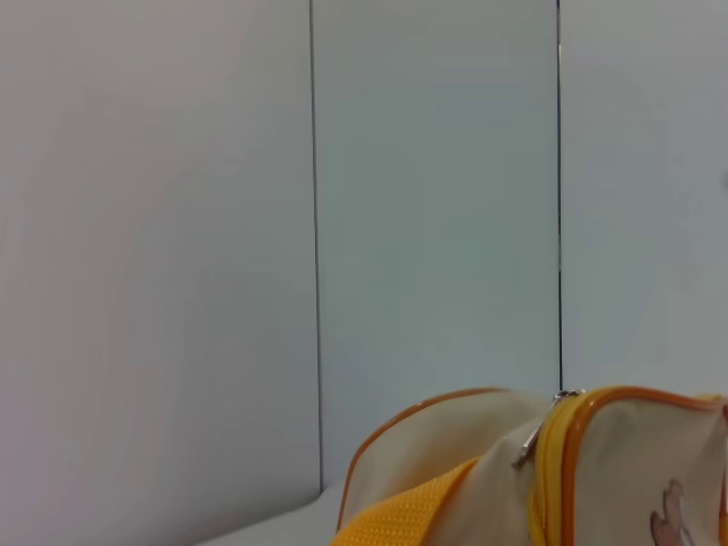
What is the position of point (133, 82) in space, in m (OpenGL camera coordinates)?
(-0.146, 0.127, -0.457)

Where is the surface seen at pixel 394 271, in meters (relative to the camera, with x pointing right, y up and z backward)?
(0.035, 0.005, -0.644)

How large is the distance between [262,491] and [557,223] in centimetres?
49.6

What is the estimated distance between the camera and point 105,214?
44.8 centimetres

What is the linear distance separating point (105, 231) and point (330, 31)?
257 millimetres

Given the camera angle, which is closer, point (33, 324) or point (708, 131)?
point (33, 324)

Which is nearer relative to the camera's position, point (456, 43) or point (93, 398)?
point (93, 398)

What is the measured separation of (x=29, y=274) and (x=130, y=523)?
0.593 feet

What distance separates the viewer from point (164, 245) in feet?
1.570

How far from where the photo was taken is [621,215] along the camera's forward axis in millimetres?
795

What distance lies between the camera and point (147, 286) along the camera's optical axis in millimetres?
471

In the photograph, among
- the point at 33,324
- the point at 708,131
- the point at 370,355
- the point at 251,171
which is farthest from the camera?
the point at 708,131

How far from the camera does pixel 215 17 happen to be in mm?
498

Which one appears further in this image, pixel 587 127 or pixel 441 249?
pixel 587 127

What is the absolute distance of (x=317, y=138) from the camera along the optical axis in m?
0.572

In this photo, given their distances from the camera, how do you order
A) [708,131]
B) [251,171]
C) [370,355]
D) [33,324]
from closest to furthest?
[33,324]
[251,171]
[370,355]
[708,131]

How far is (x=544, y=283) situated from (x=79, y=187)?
562mm

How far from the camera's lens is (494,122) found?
0.747 metres

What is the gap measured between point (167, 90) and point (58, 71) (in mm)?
73

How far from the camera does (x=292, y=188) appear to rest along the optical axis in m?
0.555

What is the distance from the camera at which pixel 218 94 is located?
503mm

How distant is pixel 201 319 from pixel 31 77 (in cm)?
19.0

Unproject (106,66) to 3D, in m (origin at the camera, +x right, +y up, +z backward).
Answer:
(-0.159, 0.133, -0.445)
